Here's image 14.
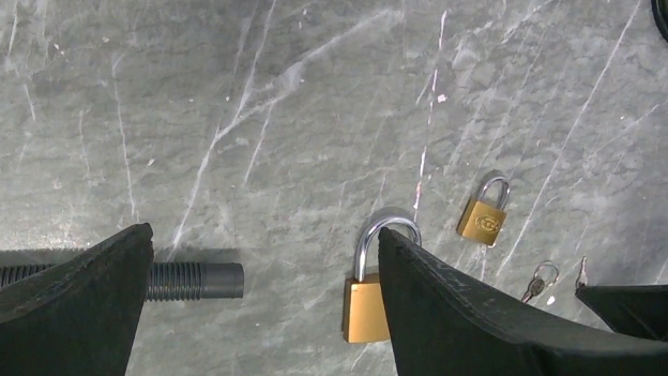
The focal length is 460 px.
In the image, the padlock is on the right.
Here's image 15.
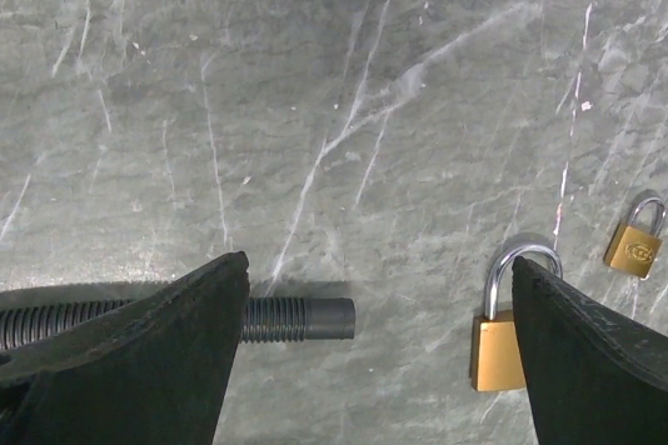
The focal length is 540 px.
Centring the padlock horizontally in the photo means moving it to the left.
